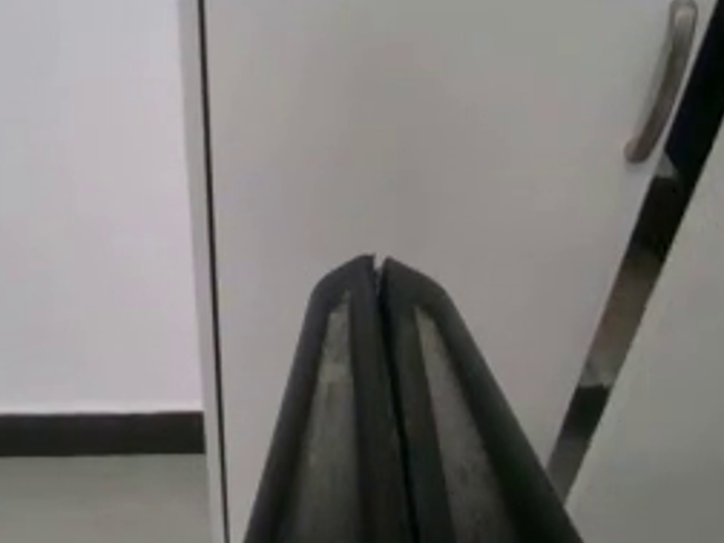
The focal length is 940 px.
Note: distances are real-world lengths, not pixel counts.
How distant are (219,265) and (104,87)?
28.6 centimetres

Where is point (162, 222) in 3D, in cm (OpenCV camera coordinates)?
(-16.7, -4.0, 78.4)

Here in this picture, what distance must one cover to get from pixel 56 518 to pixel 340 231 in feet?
1.933

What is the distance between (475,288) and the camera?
51.5cm

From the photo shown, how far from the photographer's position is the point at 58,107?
2.305ft

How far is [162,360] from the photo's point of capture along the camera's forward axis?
0.895 m

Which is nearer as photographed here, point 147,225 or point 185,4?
point 185,4

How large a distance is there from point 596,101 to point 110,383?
61.2 centimetres

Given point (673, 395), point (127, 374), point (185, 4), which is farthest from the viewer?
point (127, 374)

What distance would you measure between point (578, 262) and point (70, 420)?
60.1cm

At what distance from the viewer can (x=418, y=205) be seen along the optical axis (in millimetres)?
470

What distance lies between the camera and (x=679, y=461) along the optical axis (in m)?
0.658

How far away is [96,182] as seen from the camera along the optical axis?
751 millimetres

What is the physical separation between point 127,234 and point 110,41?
175 millimetres

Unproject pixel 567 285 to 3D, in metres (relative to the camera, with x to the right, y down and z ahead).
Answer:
(0.111, 0.008, 0.528)

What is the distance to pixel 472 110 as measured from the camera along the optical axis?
436mm

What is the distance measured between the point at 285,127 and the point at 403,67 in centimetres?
5.7

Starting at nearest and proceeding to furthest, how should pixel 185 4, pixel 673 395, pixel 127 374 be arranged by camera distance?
pixel 185 4 < pixel 673 395 < pixel 127 374

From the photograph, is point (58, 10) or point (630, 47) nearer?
point (630, 47)

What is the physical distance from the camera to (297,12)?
15.26 inches

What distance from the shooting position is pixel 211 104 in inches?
16.11

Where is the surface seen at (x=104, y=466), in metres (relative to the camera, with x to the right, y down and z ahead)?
(-0.265, 0.201, 0.954)

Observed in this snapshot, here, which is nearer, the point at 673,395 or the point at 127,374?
the point at 673,395
